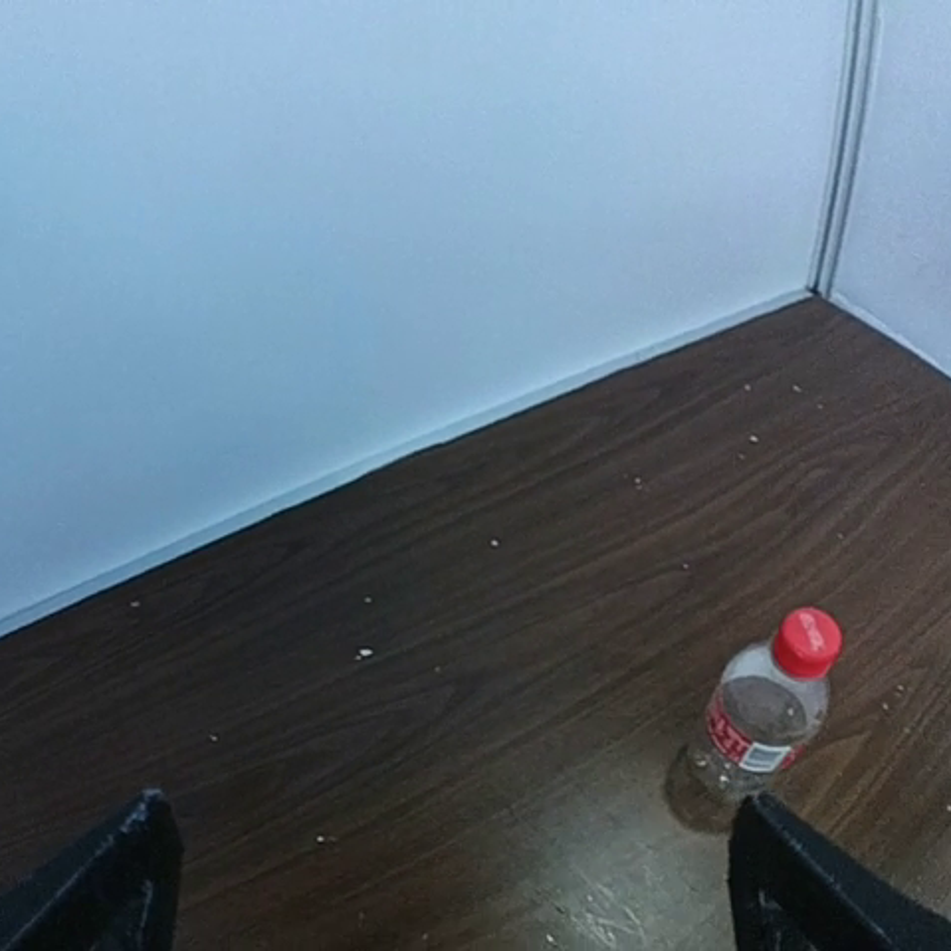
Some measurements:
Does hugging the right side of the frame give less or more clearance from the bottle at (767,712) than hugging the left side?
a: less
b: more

a

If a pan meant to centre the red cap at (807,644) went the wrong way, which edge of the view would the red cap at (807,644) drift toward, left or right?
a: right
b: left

a

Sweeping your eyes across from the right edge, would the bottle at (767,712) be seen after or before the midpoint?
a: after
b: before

b

